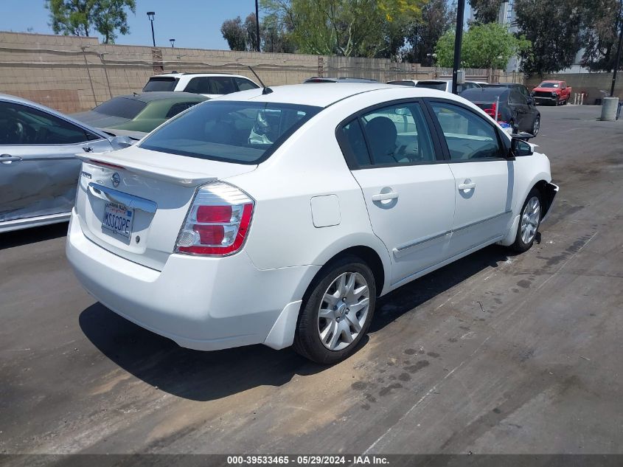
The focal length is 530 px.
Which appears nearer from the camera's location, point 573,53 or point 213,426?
point 213,426

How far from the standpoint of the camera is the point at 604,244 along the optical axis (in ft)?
19.3

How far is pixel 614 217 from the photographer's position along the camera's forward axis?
6.97 m

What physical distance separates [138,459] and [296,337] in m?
1.07

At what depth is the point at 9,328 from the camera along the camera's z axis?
13.0 feet

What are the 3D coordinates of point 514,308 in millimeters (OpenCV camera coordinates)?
(1637, 601, 4312)

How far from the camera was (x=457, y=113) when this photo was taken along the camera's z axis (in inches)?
178

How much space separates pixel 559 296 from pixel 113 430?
3.62 metres

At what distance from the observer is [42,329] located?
3.95 m

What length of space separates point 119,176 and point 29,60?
1746cm

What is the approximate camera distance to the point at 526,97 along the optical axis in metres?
17.1

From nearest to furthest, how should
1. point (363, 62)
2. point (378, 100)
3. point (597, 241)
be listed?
point (378, 100) < point (597, 241) < point (363, 62)

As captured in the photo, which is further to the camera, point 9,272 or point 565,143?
point 565,143

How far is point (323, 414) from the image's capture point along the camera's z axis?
2971 millimetres

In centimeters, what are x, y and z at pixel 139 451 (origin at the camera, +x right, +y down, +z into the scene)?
(-86, 109, 268)

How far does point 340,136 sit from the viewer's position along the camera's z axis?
339 cm

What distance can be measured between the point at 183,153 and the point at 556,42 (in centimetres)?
5328

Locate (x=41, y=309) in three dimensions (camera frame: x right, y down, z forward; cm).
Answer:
(-216, 61, 428)

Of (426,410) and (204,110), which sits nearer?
(426,410)

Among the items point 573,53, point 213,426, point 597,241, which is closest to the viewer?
point 213,426

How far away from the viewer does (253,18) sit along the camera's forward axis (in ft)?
215

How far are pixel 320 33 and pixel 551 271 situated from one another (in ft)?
103

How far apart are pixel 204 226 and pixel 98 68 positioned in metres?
19.6
